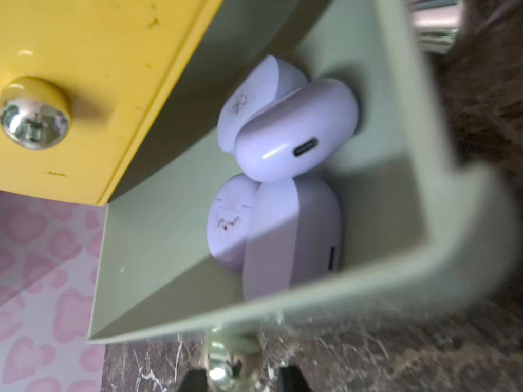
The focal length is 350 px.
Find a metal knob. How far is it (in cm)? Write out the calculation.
Position in the image: (32, 106)
Endpoints: (22, 146), (44, 81)
Span in pixels = √((44 - 22)² + (146 - 81)²) = 69 px
Actual span ≈ 2.2 cm
Depth = focal length · actual span / span in pixels = 350 · 2.2 / 69 = 11.2 cm
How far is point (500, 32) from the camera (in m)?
0.12
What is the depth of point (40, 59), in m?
0.10
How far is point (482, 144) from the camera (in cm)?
12.0
